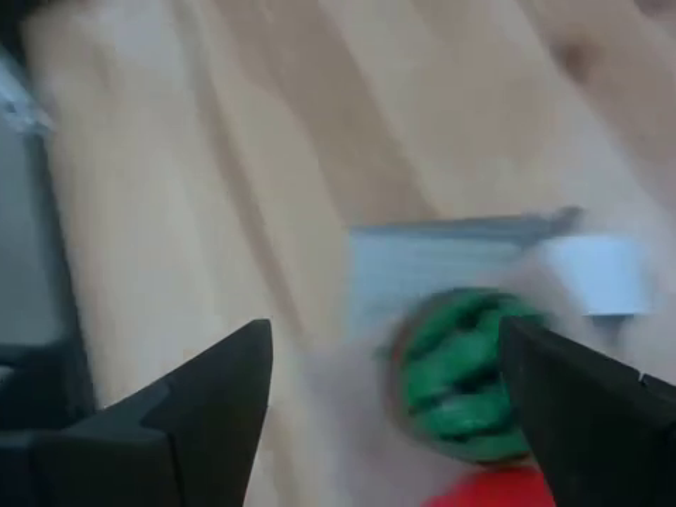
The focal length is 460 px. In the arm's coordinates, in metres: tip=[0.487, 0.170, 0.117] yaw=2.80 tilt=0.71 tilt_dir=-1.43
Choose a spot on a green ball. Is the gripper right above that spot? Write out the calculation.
Green ball: at (462, 373)
Where the gripper would land: (425, 346)
Gap right in the image ≈ 0.012 m
Gap up in the image ≈ -0.008 m
Image right, in the arm's axes = (cos(yaw), sin(yaw)) = (cos(2.80), sin(2.80)) = (-0.942, 0.335)
Image up, in the arm's axes = (-sin(yaw), cos(yaw)) = (-0.335, -0.942)
Move = gap right · image right + gap up · image up = 0.012 · (-0.942, 0.335) + (-0.008) · (-0.335, -0.942) = (-0.009, 0.012) m
Target = tip + move = (0.487, 0.170) + (-0.009, 0.012) = (0.478, 0.182) m
Distance to move = √((-0.009)² + 0.012²) = 0.015 m
Lined up (within 0.02 m)? 0.015 < 0.02, so yes
